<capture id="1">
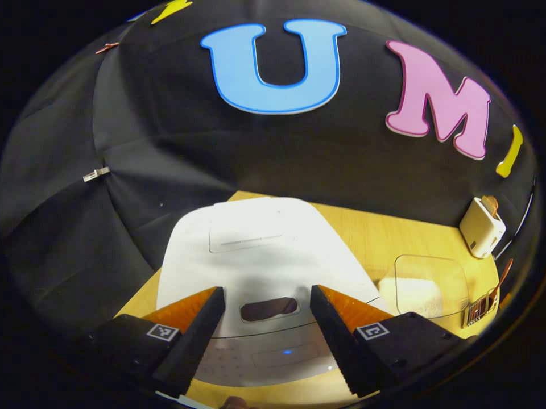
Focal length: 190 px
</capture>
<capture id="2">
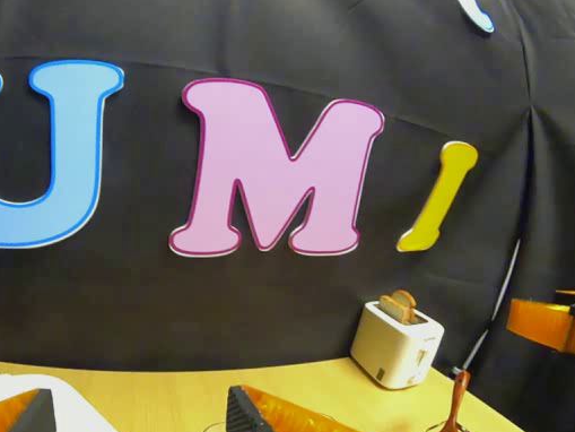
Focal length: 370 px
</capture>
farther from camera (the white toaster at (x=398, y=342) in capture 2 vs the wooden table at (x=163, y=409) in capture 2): the white toaster
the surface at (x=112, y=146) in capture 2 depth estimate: 0.450 meters
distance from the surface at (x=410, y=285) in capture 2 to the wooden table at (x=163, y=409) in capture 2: 0.621 meters
